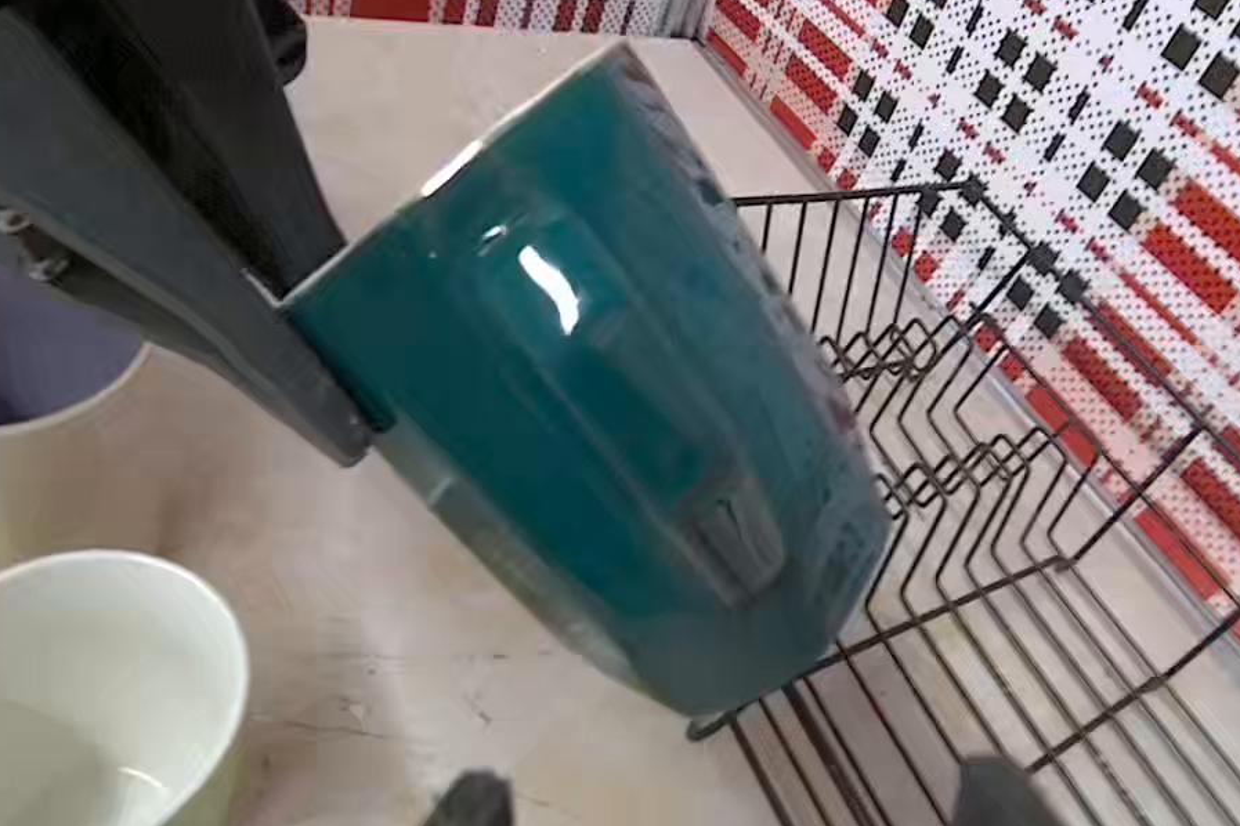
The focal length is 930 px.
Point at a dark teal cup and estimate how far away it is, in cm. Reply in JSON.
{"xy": [563, 337], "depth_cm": 14.6}
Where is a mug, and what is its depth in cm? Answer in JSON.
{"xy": [46, 723], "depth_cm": 27.4}
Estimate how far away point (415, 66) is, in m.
0.689
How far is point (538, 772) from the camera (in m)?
0.368
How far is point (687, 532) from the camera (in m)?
0.159
